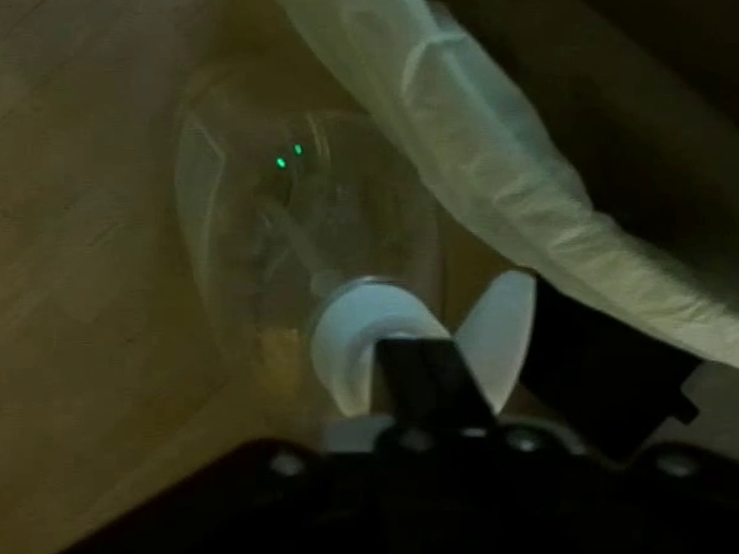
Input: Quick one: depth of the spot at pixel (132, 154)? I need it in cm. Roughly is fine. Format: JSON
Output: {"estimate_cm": 40}
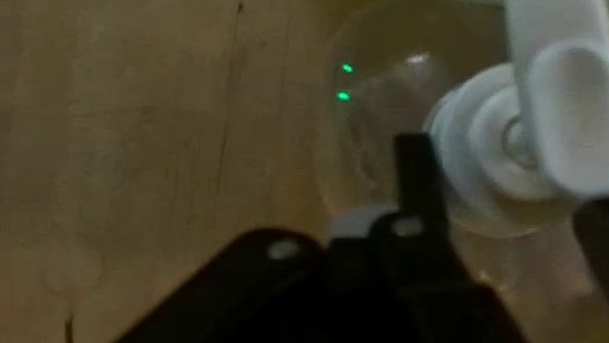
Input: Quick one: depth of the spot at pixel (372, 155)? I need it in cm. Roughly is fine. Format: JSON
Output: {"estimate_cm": 38}
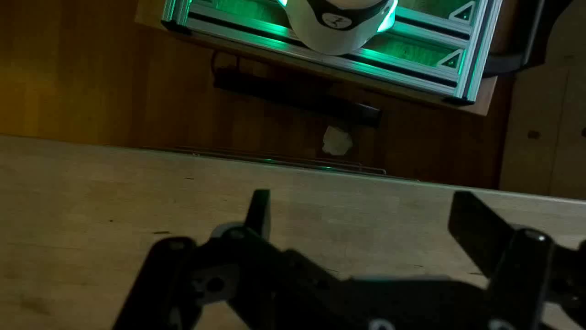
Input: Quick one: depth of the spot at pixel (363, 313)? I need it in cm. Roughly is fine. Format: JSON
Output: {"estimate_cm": 7}
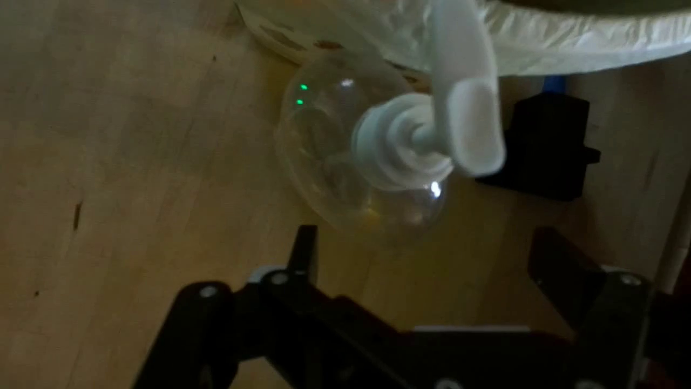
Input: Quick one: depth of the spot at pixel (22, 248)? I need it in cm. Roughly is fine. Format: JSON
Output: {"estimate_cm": 30}
